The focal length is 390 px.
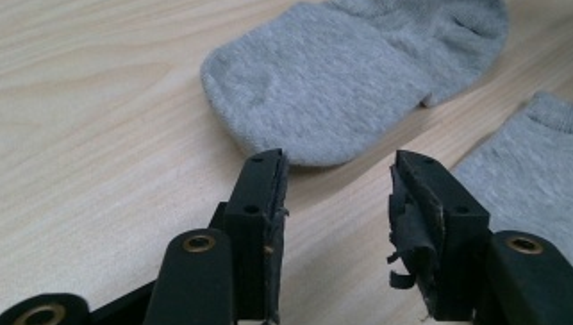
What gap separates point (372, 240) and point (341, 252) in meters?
0.012

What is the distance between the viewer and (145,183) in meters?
0.140

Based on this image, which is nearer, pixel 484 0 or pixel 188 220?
pixel 188 220

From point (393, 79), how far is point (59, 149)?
0.438ft

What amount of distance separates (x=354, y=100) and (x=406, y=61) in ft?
0.115

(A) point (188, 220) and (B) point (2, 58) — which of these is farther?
(B) point (2, 58)

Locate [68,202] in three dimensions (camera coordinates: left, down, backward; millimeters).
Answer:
(73, 14, -134)

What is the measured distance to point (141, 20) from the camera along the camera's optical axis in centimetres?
18.5

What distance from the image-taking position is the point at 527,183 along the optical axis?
14.9 centimetres

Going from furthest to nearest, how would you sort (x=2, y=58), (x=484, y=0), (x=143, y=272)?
(x=484, y=0) > (x=2, y=58) > (x=143, y=272)

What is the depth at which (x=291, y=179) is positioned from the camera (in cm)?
14.5

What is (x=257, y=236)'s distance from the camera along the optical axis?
71 millimetres

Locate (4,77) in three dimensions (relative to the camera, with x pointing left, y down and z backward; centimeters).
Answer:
(11.3, -3.4, -16.1)

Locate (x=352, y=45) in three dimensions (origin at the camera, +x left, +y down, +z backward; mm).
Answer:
(-30, -53, -173)

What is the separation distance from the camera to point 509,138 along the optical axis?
151 millimetres

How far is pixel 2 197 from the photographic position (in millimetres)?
134

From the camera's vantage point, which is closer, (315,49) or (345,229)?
(345,229)

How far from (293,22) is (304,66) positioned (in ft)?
0.086

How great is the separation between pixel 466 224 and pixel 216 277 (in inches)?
1.79

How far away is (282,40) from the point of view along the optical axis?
0.172 metres

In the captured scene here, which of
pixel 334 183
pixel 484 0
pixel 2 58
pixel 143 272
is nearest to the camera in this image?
pixel 143 272

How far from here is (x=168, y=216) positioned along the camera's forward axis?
13.4 centimetres

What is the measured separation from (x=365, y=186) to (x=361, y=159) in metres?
0.012
